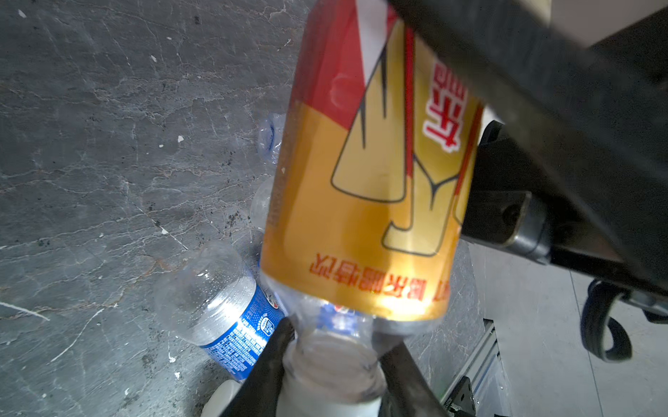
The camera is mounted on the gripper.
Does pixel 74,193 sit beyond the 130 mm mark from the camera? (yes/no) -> Yes
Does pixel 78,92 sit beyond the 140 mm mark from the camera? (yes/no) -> Yes
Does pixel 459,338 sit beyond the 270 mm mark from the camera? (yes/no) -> Yes
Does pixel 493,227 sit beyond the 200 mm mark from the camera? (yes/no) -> No
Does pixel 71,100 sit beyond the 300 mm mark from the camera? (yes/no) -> No
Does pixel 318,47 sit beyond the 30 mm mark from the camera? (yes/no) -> Yes
